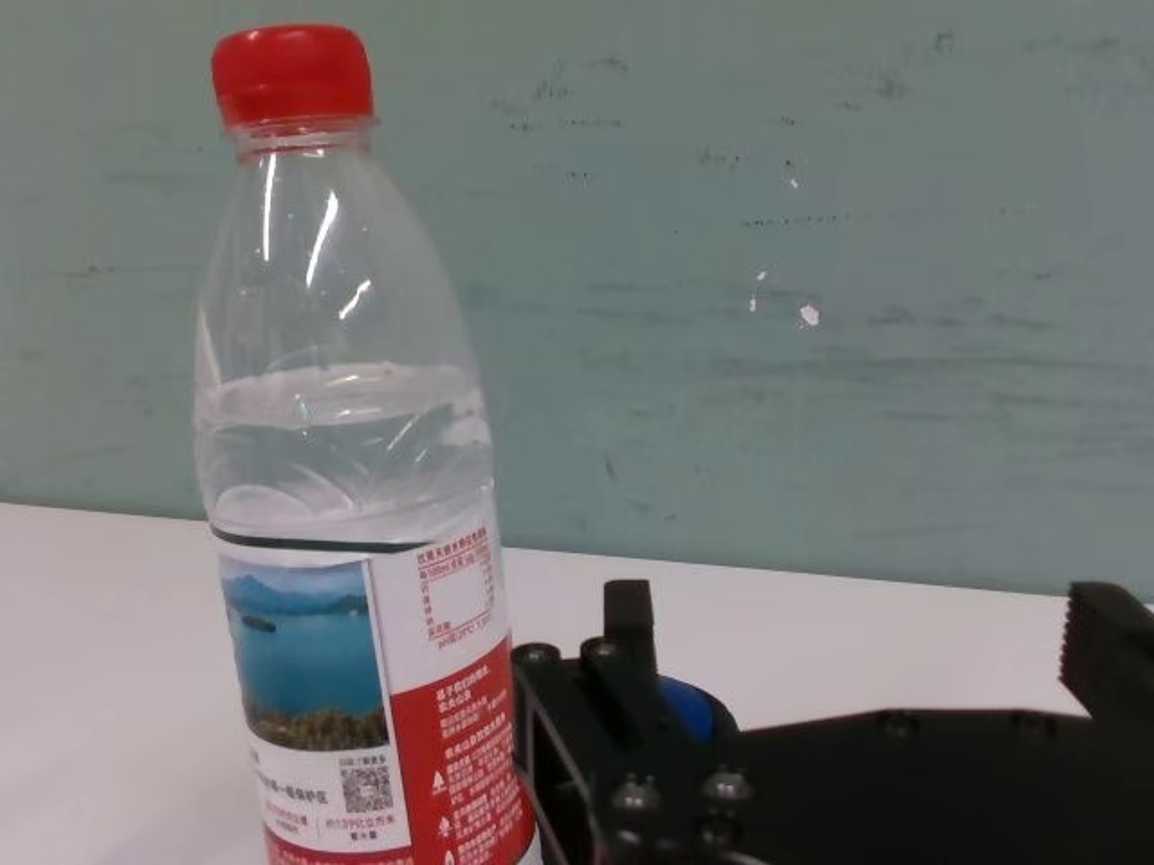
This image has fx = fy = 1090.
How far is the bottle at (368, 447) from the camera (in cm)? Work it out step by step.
Actual span ~ 6.1 cm
Opposite edges: (199, 468), (487, 434)
Apparent span = sqrt((487 - 199)**2 + (468 - 434)**2) = 290 px
Distance from the camera = focal length * actual span / apparent span = 1090 * 6.1 / 290 = 22.9 cm
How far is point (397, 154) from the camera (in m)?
0.554
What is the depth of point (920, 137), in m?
0.447
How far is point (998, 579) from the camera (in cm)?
48.2
